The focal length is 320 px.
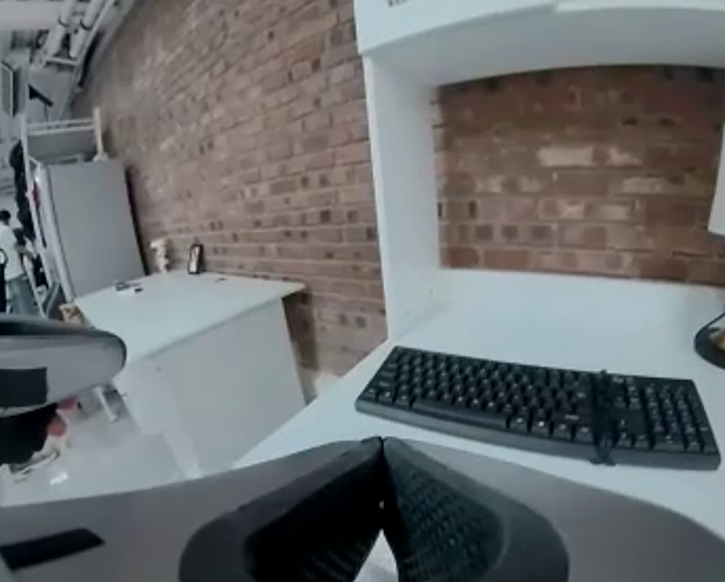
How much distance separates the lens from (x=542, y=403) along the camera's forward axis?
0.329 m

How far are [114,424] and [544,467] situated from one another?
201.4cm

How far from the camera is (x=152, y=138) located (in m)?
1.564

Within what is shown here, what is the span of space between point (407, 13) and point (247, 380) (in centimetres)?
103.1

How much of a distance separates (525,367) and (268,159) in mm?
1050

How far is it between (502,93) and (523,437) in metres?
0.684

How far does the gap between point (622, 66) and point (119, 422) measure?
2432mm

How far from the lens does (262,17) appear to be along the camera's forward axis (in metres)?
0.896

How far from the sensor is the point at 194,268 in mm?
1525

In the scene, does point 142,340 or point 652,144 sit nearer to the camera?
point 652,144

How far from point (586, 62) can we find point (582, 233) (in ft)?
1.151

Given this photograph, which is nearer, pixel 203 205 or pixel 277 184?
pixel 277 184

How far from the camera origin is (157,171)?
5.356 feet

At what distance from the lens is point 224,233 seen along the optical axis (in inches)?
53.99

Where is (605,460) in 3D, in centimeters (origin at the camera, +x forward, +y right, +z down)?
(25.2, 24.6, 17.6)

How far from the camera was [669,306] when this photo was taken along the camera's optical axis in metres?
0.467

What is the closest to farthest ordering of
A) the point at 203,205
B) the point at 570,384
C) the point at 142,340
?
the point at 570,384, the point at 142,340, the point at 203,205

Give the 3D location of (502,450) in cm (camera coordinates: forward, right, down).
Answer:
(30.8, 15.1, 17.5)

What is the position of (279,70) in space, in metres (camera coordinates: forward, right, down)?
(0.929, -0.287, -0.730)

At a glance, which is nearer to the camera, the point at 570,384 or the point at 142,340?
the point at 570,384

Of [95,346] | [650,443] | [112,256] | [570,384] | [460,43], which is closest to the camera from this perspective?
[95,346]

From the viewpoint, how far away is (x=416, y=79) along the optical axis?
1.898 feet

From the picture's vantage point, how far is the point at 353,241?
977mm
